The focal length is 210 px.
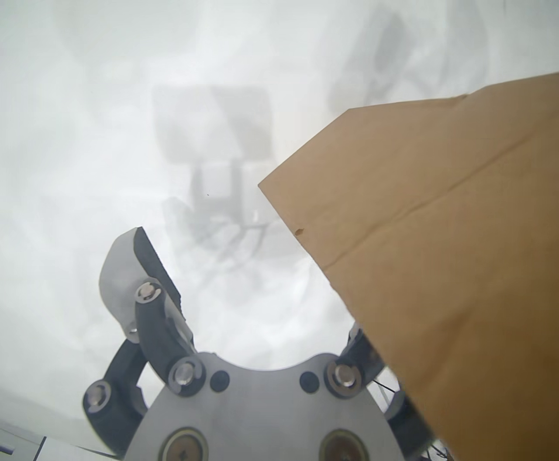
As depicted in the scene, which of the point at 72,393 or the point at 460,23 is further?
the point at 72,393

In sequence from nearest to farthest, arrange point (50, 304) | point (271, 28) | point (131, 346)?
point (131, 346) → point (271, 28) → point (50, 304)

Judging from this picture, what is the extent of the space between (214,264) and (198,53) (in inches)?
5.11

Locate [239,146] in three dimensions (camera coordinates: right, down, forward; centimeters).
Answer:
(-1.7, -5.4, 12.7)

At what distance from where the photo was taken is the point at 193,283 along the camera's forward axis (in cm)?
16.4

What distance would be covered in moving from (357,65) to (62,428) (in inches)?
18.85

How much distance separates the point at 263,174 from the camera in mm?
138

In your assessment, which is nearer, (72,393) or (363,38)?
(363,38)

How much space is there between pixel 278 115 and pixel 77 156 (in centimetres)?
11.7

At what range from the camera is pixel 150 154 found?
11.8 cm

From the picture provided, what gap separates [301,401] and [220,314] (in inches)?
5.68

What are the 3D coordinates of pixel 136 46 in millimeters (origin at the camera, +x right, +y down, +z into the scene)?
(-64, -93, 95)

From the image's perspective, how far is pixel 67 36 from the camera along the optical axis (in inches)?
3.39

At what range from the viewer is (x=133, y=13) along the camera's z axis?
3.50 inches

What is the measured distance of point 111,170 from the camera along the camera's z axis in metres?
0.12

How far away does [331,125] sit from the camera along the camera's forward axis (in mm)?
131

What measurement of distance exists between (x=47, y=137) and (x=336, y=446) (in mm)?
178

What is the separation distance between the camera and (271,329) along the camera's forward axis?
0.21 metres

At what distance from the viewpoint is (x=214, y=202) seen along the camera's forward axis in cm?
13.9

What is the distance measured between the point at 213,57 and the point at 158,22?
2.9cm

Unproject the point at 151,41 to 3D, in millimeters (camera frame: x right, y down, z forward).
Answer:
(-57, -95, 96)

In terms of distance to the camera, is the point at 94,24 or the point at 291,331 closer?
the point at 94,24

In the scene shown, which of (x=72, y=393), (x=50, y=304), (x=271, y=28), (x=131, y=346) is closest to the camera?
(x=131, y=346)
